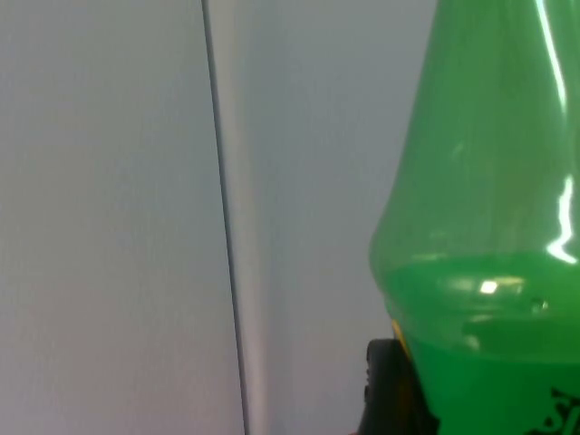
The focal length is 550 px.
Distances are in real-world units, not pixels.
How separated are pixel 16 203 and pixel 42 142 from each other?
25 mm

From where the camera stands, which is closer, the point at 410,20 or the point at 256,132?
the point at 256,132

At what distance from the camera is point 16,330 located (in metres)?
0.219

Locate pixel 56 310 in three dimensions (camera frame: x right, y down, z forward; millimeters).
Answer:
(-96, 34, 226)

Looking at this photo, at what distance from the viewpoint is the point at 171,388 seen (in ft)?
0.855

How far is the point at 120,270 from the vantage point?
237 mm

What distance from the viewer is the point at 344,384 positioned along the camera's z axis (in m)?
0.318

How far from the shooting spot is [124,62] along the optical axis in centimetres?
22.4

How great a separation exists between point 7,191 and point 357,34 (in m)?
0.175

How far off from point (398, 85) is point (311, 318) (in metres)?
0.133

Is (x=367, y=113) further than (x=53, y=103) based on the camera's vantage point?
Yes

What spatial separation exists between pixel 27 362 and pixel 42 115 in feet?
0.319

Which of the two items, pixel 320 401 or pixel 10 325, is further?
pixel 320 401

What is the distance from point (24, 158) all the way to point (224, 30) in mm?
98

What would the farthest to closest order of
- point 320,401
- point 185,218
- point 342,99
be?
point 320,401
point 342,99
point 185,218

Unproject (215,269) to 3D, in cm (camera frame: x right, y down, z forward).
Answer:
(-3.7, 2.0, 26.3)

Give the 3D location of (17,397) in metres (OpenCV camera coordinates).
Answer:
(-0.110, 0.068, 0.223)

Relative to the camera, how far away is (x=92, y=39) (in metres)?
0.216

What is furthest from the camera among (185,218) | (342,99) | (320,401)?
(320,401)

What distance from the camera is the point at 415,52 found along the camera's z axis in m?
0.298

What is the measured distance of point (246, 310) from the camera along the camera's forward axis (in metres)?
0.277

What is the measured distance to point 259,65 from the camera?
25.5 centimetres

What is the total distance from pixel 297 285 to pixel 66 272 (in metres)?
0.115
